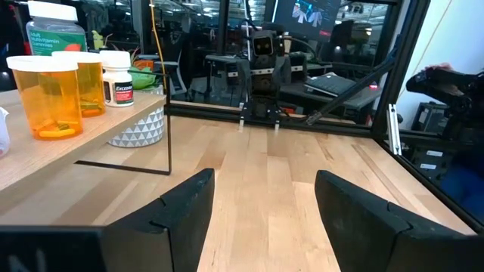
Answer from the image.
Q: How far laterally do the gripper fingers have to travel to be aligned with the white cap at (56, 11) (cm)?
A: 24.9 centimetres left to line up with the white cap at (56, 11).
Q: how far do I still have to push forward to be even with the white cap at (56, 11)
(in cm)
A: Close to 24.6 centimetres.
